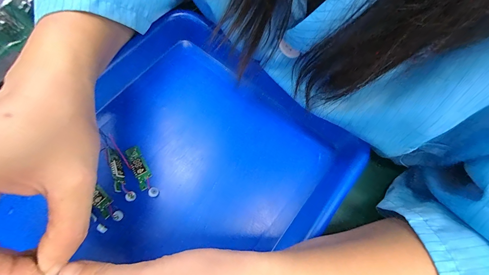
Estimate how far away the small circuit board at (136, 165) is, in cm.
21.5
